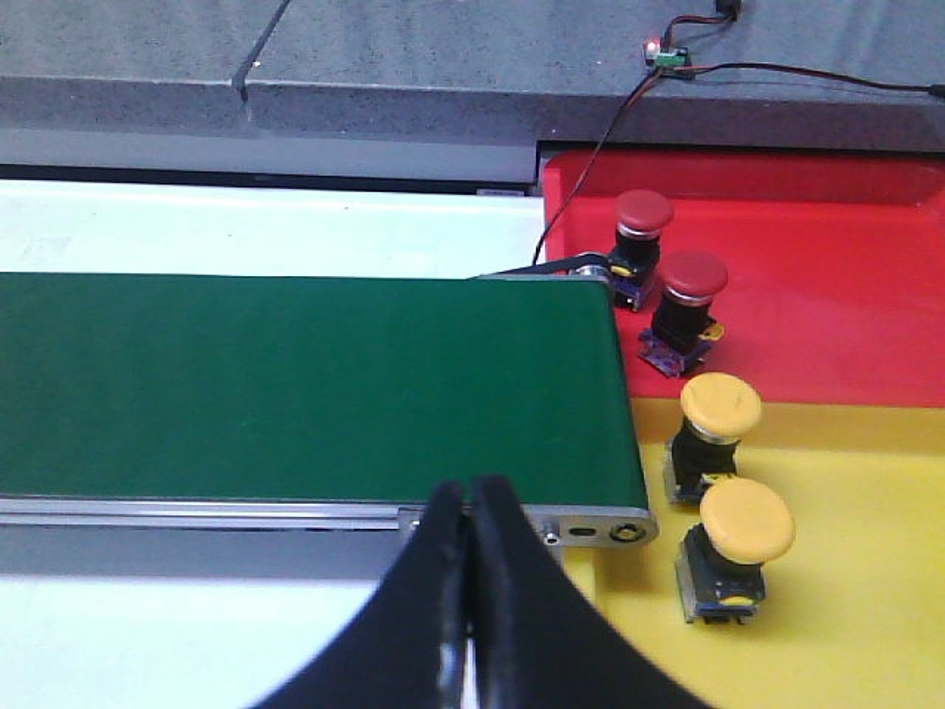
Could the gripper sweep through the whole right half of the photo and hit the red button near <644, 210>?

yes

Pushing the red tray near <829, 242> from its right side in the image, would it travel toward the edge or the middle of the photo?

the middle

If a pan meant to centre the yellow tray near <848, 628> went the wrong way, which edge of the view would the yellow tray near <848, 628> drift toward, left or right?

right

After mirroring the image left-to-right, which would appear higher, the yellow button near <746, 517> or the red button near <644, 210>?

the red button

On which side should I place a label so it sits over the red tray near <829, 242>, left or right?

right

